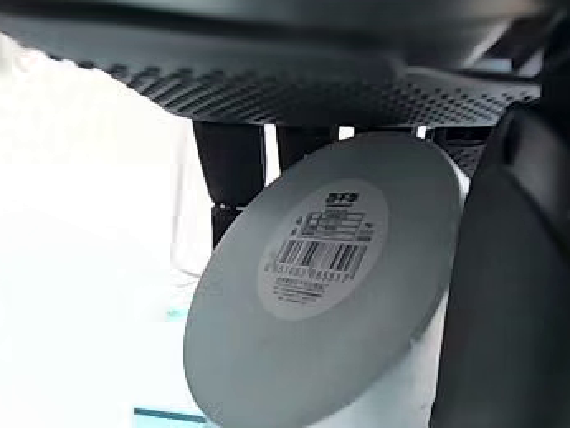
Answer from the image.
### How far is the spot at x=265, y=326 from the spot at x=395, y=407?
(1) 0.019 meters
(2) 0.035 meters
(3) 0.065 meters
2

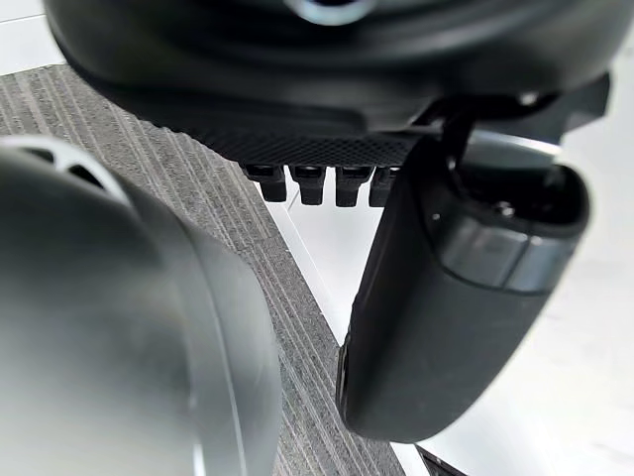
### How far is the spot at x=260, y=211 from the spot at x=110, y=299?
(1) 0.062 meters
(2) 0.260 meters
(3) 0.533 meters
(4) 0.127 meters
3

